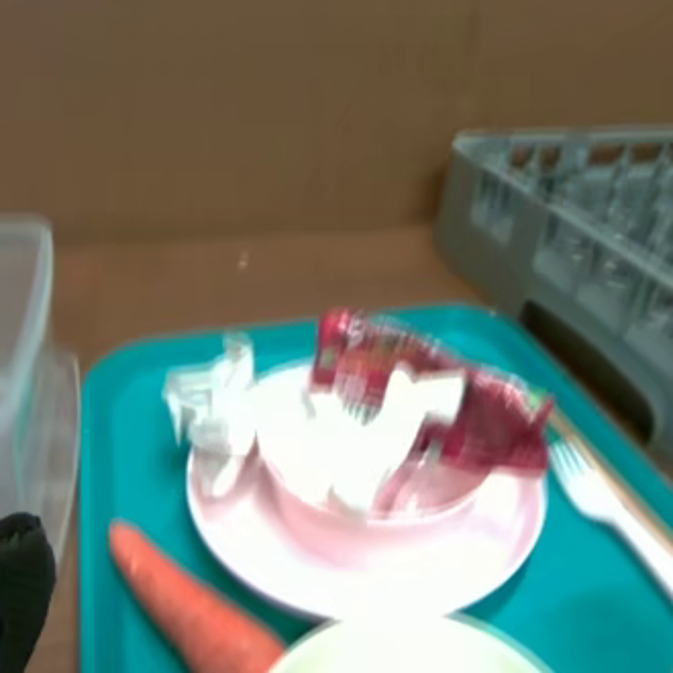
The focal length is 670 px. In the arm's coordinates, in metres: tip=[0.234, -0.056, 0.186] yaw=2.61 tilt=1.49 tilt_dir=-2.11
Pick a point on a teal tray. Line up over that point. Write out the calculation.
Teal tray: at (582, 606)
Spot straight below the gripper: below the image
Error right in the image ≈ 0.120 m
Error up in the image ≈ 0.135 m
Image right, in the arm's axes = (cos(yaw), sin(yaw)) = (cos(2.61), sin(2.61)) = (-0.862, 0.507)
Image up, in the arm's axes = (-sin(yaw), cos(yaw)) = (-0.507, -0.862)
Move = error right × image right + error up × image up = 0.120 × (-0.862, 0.507) + 0.135 × (-0.507, -0.862) = (-0.172, -0.056) m
New position = tip + move = (0.234, -0.056) + (-0.172, -0.056) = (0.062, -0.112) m
Distance to move = √((-0.172)² + (-0.056)²) = 0.181 m
Lined up before moving (within 0.02 m)? 0.181 ≥ 0.02, so no
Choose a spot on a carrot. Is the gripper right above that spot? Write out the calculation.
Carrot: at (229, 649)
Spot straight below the gripper: below the image
Error right in the image ≈ -0.038 m
Error up in the image ≈ 0.088 m
Image right, in the arm's axes = (cos(yaw), sin(yaw)) = (cos(2.61), sin(2.61)) = (-0.862, 0.507)
Image up, in the arm's axes = (-sin(yaw), cos(yaw)) = (-0.507, -0.862)
Move = error right × image right + error up × image up = -0.038 × (-0.862, 0.507) + 0.088 × (-0.507, -0.862) = (-0.012, -0.095) m
New position = tip + move = (0.234, -0.056) + (-0.012, -0.095) = (0.222, -0.151) m
Distance to move = √((-0.012)² + (-0.095)²) = 0.096 m
Lined up (within 0.02 m)? 0.096 ≥ 0.02, so no
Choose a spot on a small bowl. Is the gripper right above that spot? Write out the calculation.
Small bowl: at (429, 494)
Spot straight below the gripper: below the image
Error right in the image ≈ 0.044 m
Error up in the image ≈ 0.165 m
Image right, in the arm's axes = (cos(yaw), sin(yaw)) = (cos(2.61), sin(2.61)) = (-0.862, 0.507)
Image up, in the arm's axes = (-sin(yaw), cos(yaw)) = (-0.507, -0.862)
Move = error right × image right + error up × image up = 0.044 × (-0.862, 0.507) + 0.165 × (-0.507, -0.862) = (-0.122, -0.120) m
New position = tip + move = (0.234, -0.056) + (-0.122, -0.120) = (0.112, -0.176) m
Distance to move = √((-0.122)² + (-0.120)²) = 0.171 m
Lined up (within 0.02 m)? 0.171 ≥ 0.02, so no
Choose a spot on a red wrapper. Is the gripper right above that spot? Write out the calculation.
Red wrapper: at (492, 437)
Spot straight below the gripper: below the image
Error right in the image ≈ 0.070 m
Error up in the image ≈ 0.176 m
Image right, in the arm's axes = (cos(yaw), sin(yaw)) = (cos(2.61), sin(2.61)) = (-0.862, 0.507)
Image up, in the arm's axes = (-sin(yaw), cos(yaw)) = (-0.507, -0.862)
Move = error right × image right + error up × image up = 0.070 × (-0.862, 0.507) + 0.176 × (-0.507, -0.862) = (-0.150, -0.116) m
New position = tip + move = (0.234, -0.056) + (-0.150, -0.116) = (0.084, -0.172) m
Distance to move = √((-0.150)² + (-0.116)²) = 0.190 m
Lined up (within 0.02 m)? 0.190 ≥ 0.02, so no
